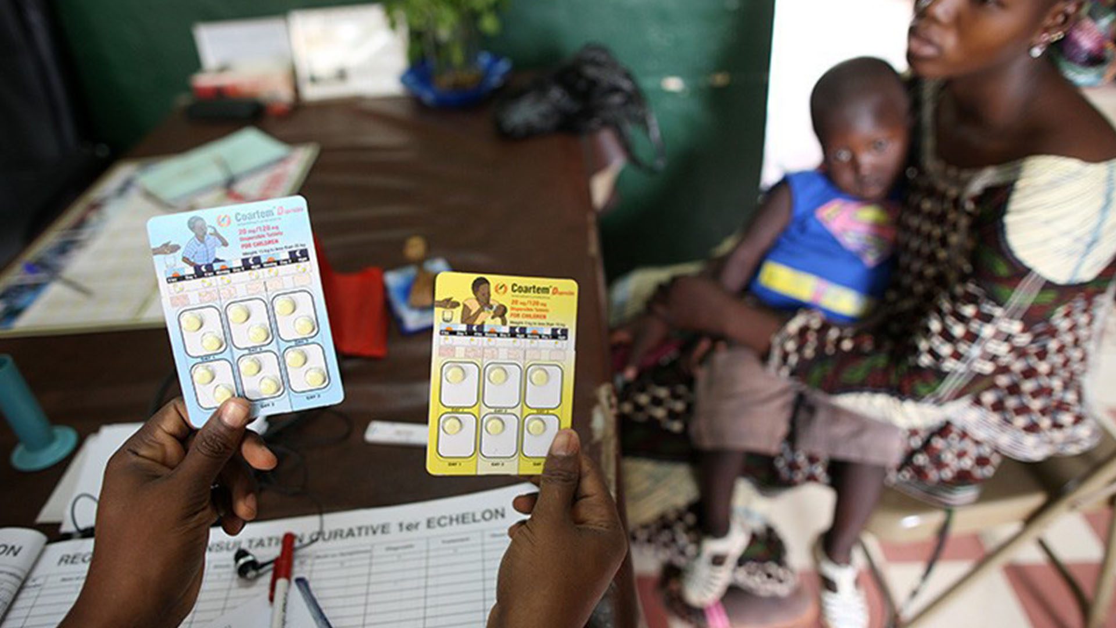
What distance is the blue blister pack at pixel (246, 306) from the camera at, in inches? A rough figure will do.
It's roughly 25 inches from the lens.
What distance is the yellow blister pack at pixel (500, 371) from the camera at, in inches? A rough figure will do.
It's roughly 25 inches from the lens.
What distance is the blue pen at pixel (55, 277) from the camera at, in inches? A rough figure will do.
It's roughly 40 inches from the lens.
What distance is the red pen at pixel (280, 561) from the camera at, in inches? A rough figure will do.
It's roughly 27 inches from the lens.
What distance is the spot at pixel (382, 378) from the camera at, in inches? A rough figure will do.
It's roughly 33 inches from the lens.
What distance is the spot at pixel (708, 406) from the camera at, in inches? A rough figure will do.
It's roughly 42 inches from the lens.
